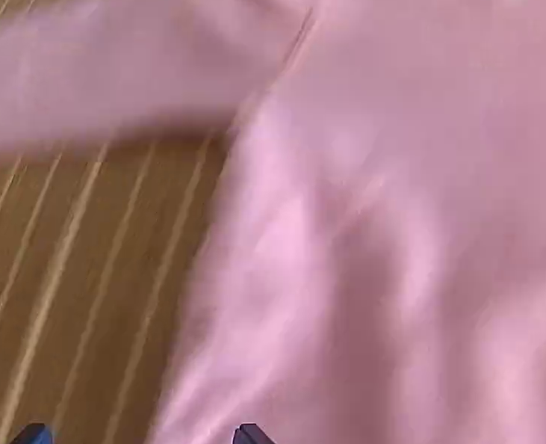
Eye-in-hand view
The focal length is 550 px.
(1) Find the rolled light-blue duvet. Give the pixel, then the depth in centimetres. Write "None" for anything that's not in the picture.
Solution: None
(2) At which pixel can you see the soft pink knit sweater, and how far away, in centimetres? Write "None" for anything that's not in the picture.
Solution: (482, 205), 20.8 cm
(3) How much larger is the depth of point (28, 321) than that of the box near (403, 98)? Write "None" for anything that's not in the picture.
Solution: None
